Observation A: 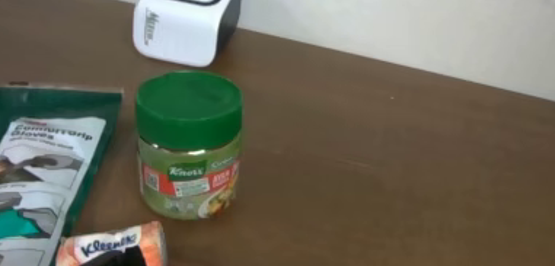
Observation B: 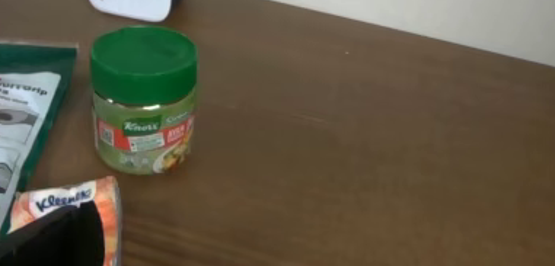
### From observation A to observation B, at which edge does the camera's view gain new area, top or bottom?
bottom

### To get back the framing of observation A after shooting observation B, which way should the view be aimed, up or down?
up

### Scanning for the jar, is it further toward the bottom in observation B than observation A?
no

